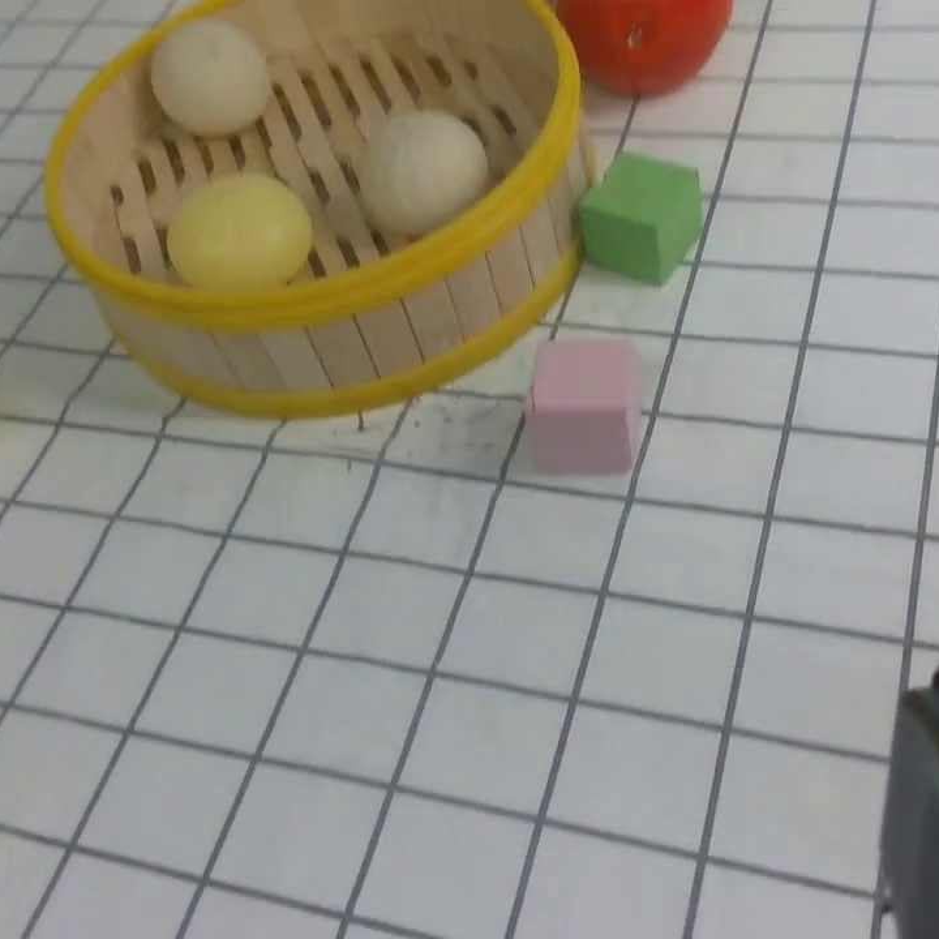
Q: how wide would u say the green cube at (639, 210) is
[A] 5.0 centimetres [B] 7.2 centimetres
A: A
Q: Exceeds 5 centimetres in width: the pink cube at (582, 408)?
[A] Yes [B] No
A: B
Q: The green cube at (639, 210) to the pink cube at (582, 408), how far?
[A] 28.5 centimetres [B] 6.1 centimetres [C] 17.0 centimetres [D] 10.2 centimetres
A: D
